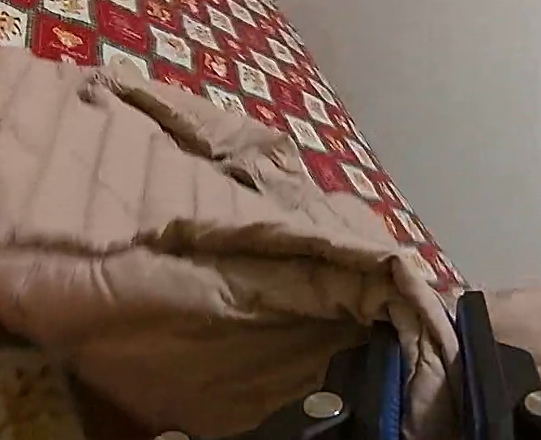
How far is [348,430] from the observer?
7.8 cm

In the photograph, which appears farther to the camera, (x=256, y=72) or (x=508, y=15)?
(x=508, y=15)

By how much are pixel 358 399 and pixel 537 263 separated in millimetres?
1734

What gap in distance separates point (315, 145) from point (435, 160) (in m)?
1.089

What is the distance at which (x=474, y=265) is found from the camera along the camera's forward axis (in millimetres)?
1722

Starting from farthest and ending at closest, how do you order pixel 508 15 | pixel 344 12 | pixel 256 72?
pixel 344 12 > pixel 508 15 > pixel 256 72

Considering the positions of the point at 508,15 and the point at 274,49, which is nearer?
the point at 274,49

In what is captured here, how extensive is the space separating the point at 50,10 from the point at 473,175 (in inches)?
61.71

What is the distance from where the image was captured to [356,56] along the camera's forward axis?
81.91 inches

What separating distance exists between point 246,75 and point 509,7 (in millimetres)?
1335

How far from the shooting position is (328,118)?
1.029 meters

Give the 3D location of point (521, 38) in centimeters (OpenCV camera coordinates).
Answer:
(91.9, -68.4, 159.6)

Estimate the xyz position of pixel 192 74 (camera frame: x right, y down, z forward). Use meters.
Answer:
(-0.127, -0.215, 0.734)

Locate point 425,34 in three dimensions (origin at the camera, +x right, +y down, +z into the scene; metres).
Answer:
(0.611, -0.761, 1.859)

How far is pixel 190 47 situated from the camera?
30.77 inches

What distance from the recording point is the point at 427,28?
1.855 meters

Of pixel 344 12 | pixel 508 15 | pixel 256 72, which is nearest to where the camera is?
pixel 256 72

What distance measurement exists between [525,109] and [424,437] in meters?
1.794

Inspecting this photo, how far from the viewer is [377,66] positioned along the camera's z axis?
200.5 centimetres

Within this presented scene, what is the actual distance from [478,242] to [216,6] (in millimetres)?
1265

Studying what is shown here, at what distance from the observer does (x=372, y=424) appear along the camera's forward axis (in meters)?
0.077

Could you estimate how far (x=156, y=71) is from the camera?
0.670 m
